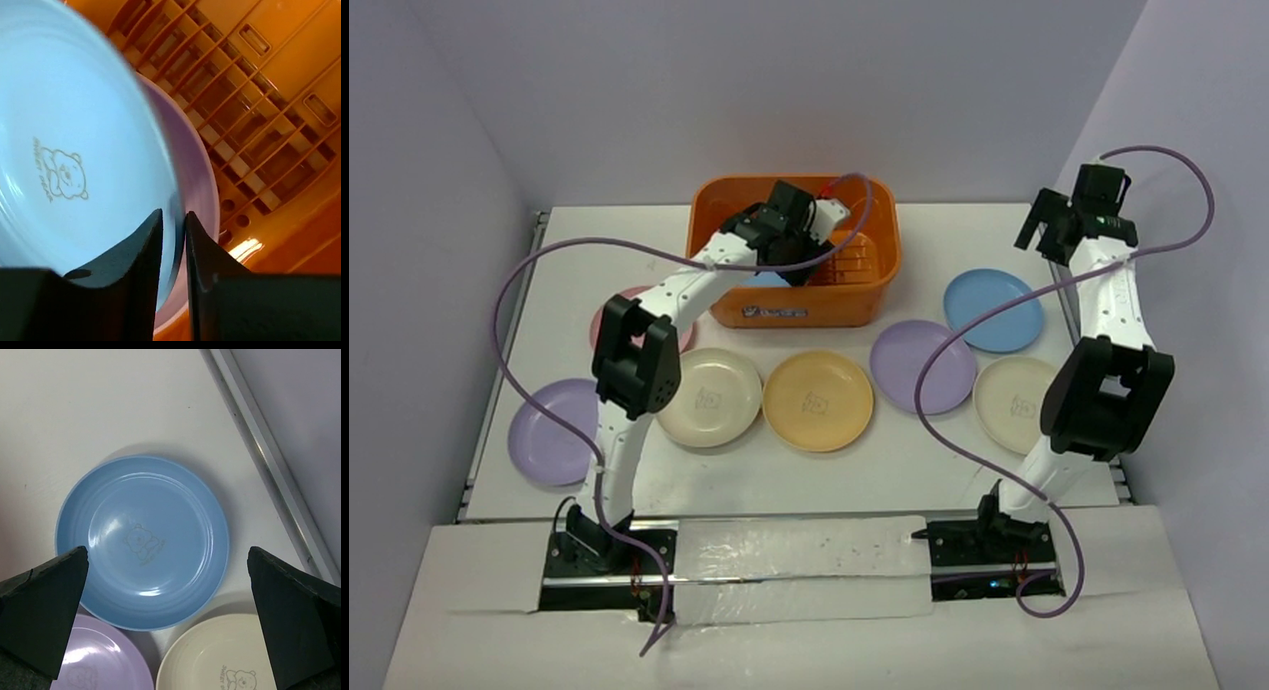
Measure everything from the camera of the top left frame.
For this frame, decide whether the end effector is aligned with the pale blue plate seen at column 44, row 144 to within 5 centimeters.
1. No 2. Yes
1. No
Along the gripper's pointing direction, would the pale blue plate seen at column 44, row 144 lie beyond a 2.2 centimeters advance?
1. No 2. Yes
2. Yes
